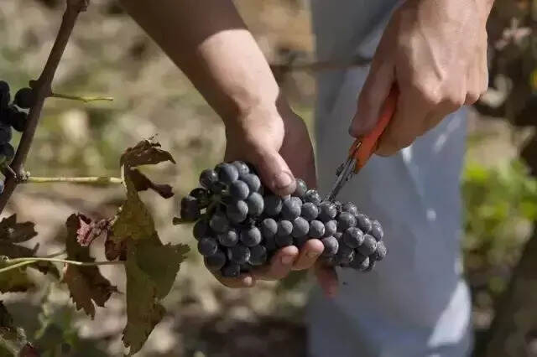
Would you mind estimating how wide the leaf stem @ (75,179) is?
0.004 m.

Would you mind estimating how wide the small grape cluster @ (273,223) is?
0.065 m.

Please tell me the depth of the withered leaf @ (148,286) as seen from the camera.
0.995 m.

